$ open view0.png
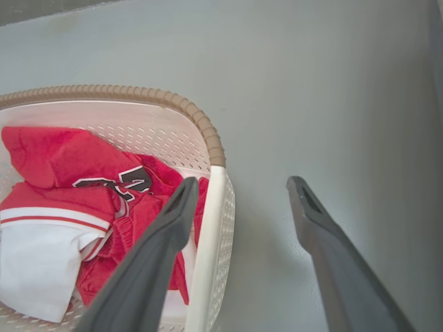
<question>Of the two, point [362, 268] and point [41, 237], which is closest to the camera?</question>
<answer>Point [362, 268].</answer>
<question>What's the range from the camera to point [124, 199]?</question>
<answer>Around 26.1 cm.</answer>
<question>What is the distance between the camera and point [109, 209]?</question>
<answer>Around 24.1 cm.</answer>
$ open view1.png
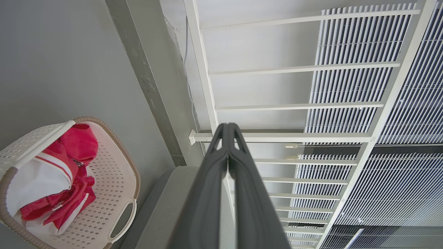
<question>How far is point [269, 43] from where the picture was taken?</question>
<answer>Around 88.4 cm.</answer>
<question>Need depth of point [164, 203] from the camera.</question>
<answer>Around 61.5 cm.</answer>
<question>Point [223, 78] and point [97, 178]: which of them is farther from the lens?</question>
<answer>Point [223, 78].</answer>
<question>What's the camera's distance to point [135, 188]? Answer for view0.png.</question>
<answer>Around 26.6 cm.</answer>
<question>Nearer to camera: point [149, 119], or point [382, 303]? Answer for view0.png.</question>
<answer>Point [382, 303].</answer>
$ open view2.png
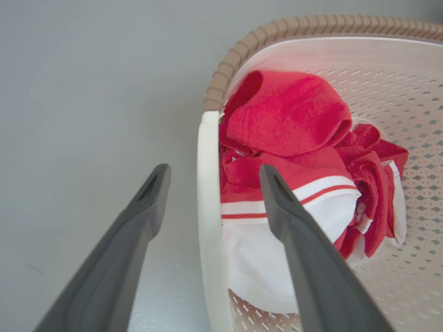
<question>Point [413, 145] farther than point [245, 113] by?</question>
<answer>Around 9.9 cm.</answer>
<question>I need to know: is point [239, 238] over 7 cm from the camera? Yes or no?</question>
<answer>Yes.</answer>
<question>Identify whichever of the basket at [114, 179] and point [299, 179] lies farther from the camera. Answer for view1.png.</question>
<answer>Point [299, 179].</answer>
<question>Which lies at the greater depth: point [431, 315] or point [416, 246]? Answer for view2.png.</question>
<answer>Point [416, 246].</answer>
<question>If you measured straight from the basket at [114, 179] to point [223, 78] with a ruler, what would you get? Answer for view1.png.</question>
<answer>Around 76.8 cm.</answer>
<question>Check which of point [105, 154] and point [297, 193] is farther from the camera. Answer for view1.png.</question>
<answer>Point [297, 193].</answer>
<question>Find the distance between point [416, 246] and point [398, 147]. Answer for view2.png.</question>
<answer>Around 10.7 cm.</answer>
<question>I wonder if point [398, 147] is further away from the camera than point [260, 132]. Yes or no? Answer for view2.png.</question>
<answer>Yes.</answer>
